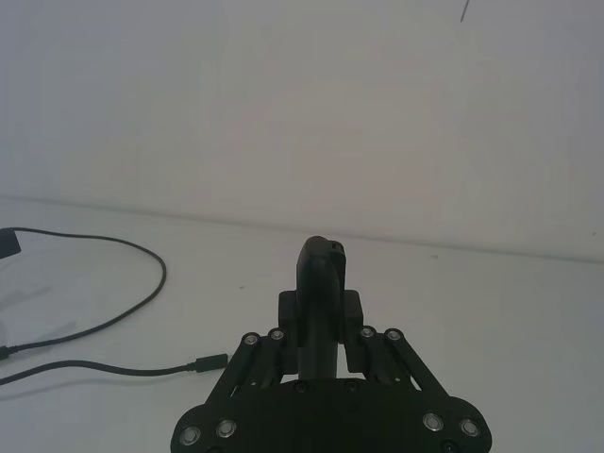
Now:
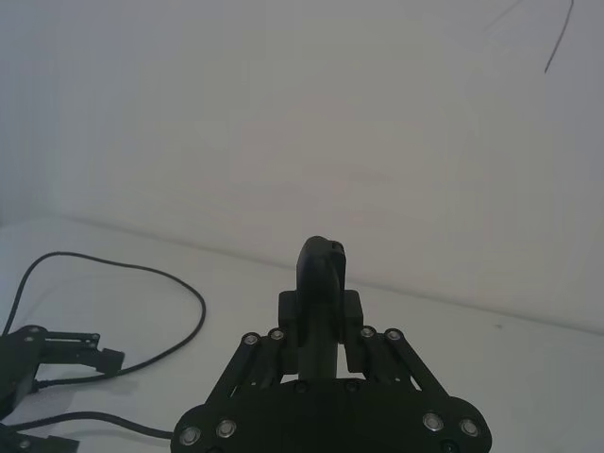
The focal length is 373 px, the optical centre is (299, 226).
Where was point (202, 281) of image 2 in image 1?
[159, 245]
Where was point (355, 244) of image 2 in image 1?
[305, 200]
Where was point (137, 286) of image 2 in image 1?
[93, 255]
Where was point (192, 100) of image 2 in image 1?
[132, 63]
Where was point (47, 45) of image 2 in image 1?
out of view
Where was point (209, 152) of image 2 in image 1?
[154, 117]
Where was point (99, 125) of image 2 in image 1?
[31, 93]
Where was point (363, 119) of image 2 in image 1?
[305, 77]
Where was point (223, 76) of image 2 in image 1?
[161, 37]
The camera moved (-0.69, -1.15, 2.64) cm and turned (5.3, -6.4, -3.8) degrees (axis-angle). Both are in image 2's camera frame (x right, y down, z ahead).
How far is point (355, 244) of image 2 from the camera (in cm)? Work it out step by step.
In image 1: (305, 200)
Lens distortion: small
Without the rotation = (305, 200) rotated by (-5.3, 6.4, 3.8) degrees = (347, 236)
Shift in x = 347 - 355 = -8 px, too small to triangulate
Depth ≈ 54.1 cm
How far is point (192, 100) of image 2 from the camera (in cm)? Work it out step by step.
In image 1: (132, 63)
Lens distortion: small
Without the rotation = (132, 63) rotated by (-5.3, 6.4, 3.8) degrees = (194, 100)
Shift in x = 194 - 192 = 2 px, too small to triangulate
Depth ≈ 53.4 cm
